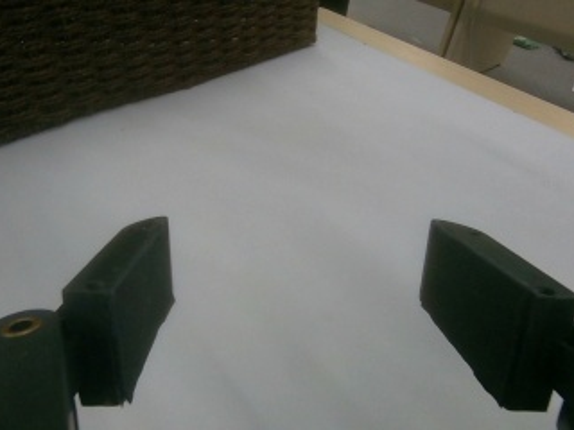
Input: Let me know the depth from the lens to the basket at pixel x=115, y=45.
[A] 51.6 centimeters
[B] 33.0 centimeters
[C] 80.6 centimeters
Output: [B]
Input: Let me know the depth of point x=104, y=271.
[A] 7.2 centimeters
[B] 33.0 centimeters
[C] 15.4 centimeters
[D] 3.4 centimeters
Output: [A]
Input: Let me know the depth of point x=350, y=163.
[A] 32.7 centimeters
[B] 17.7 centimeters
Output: [A]
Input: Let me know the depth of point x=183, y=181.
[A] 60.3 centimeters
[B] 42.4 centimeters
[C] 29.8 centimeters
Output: [C]
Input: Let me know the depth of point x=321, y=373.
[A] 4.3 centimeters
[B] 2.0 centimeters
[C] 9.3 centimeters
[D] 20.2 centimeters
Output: [D]
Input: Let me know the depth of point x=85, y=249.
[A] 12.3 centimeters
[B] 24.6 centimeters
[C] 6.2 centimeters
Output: [B]
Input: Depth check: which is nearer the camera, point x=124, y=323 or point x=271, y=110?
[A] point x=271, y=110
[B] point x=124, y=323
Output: [B]
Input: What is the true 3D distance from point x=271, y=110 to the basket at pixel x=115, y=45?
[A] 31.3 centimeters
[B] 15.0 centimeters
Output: [B]
